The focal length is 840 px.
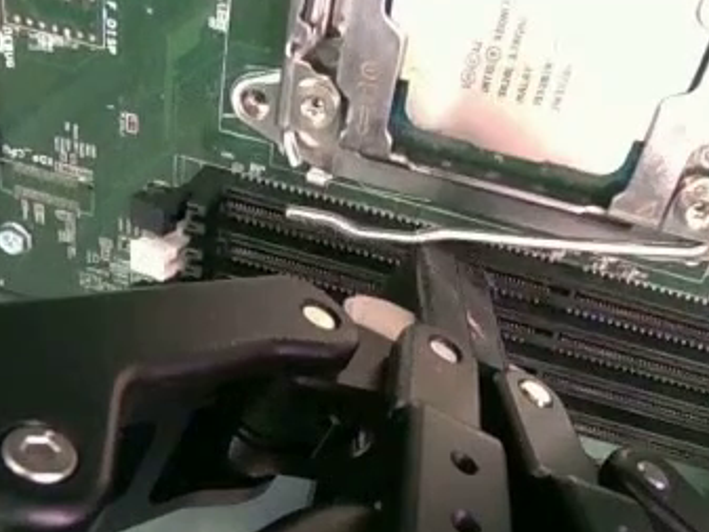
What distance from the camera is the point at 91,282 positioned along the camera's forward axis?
0.638 feet

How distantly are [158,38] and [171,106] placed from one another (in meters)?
0.013

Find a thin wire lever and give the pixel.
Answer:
[573, 242]

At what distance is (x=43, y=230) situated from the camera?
189 mm

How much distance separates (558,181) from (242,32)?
0.063 m

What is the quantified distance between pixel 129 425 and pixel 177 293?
19 mm

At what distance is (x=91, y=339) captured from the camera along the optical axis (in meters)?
0.086

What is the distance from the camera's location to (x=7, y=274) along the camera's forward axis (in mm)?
199

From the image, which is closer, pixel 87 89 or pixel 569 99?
pixel 569 99

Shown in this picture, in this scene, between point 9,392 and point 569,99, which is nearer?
point 9,392

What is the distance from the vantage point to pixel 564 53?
13.5 cm

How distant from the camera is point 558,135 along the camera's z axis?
14.2 cm

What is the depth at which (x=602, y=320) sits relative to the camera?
16.6 cm

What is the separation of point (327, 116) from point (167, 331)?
0.230 feet

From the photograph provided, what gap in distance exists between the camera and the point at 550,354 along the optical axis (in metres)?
0.172

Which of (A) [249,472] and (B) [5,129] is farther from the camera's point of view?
(B) [5,129]

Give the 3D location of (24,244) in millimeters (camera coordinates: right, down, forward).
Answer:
(-75, -4, 191)

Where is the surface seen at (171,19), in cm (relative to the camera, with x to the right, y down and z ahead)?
(-3.3, -4.5, 15.6)
